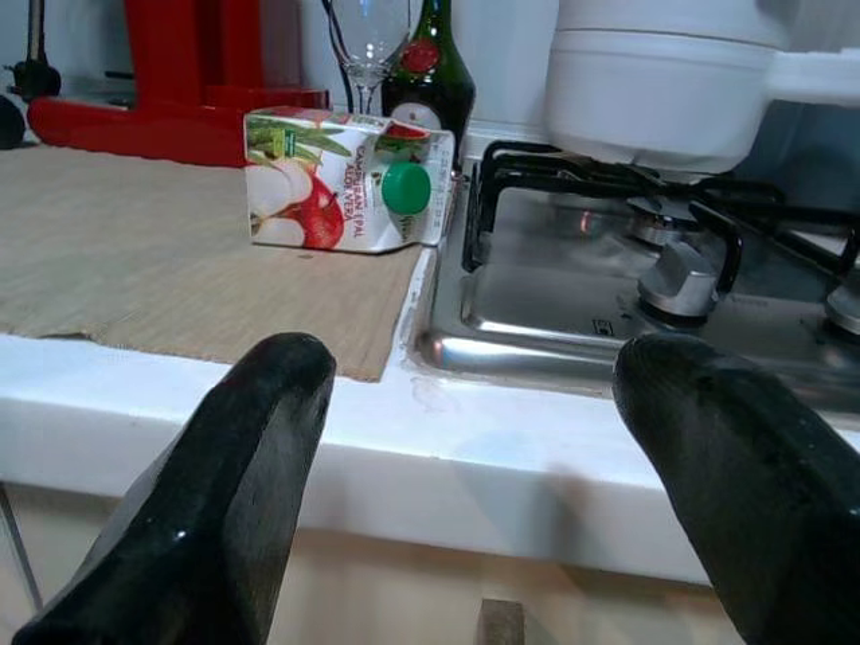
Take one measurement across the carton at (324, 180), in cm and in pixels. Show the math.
Physical span ≈ 11.4 cm
Edges: (245, 174), (451, 190)
Span in the image = √((451 - 245)² + (190 - 174)²) = 207 px
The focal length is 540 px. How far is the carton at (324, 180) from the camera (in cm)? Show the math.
Distance = focal length · physical span / span in the image = 540 · 11.4 / 207 = 29.7 cm
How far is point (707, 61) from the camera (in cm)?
40.2
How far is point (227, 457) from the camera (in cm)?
6.3
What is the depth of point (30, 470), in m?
0.175
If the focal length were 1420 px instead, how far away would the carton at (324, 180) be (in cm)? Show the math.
Distance = focal length · physical span / span in the image = 1420 · 11.4 / 207 = 78.2 cm
